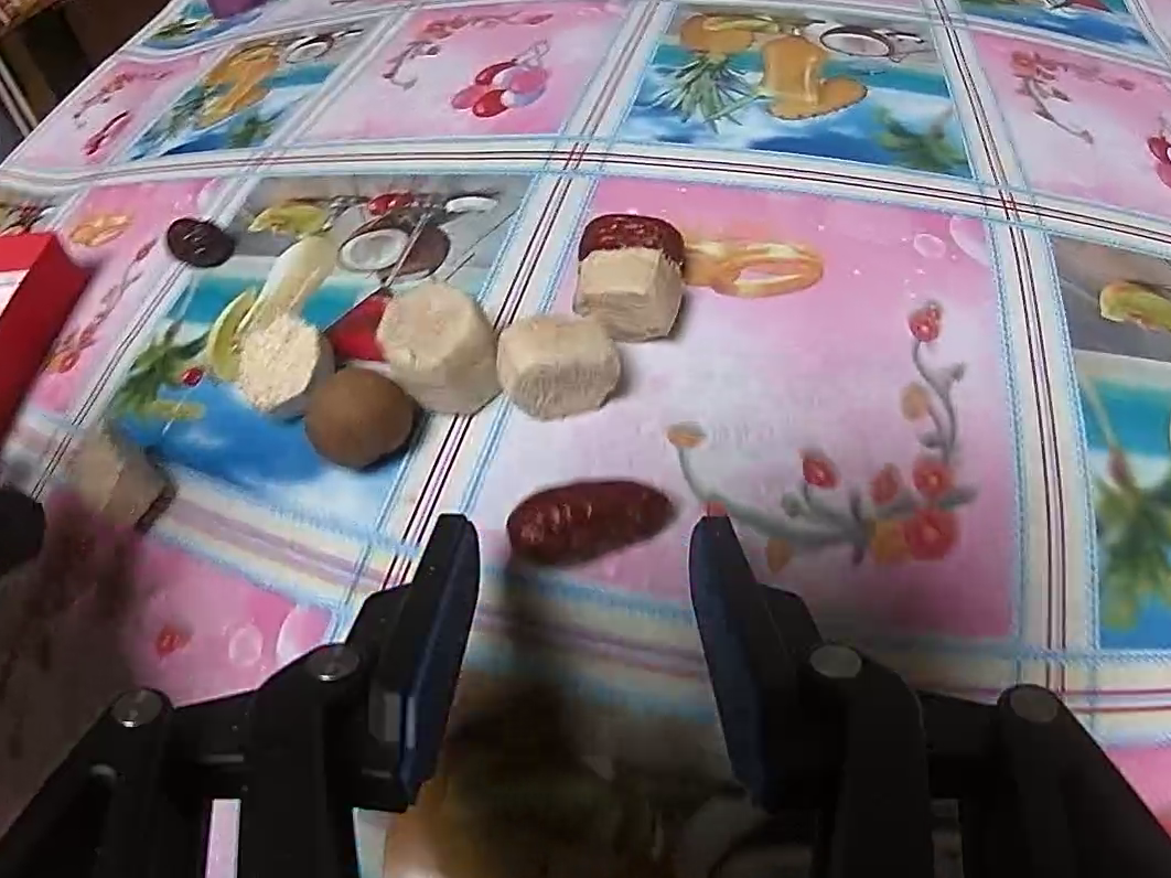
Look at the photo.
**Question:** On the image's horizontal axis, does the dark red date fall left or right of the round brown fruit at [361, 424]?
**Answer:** right

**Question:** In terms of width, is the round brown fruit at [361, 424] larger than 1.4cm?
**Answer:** yes

